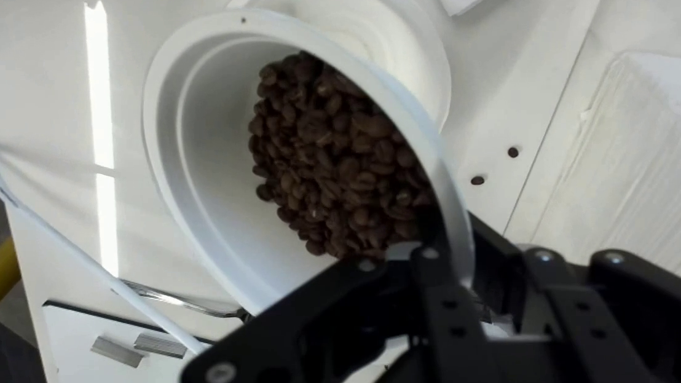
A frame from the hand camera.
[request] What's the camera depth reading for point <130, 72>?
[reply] 0.356m
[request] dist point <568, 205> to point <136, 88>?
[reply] 0.353m
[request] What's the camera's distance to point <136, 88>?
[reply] 0.364m
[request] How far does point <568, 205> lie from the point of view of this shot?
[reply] 0.345m
